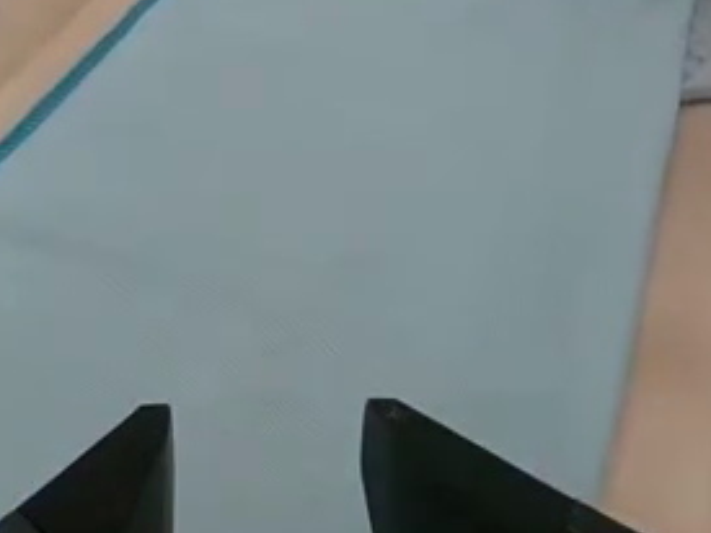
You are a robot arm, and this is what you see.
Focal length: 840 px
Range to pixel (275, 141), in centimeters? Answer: 25.4 cm
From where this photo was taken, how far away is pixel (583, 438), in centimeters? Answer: 19.0 cm
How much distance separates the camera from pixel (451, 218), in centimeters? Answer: 23.5 cm
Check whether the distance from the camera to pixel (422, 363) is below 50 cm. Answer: Yes
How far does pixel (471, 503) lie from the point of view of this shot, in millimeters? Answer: 77 mm
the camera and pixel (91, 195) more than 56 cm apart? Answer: No
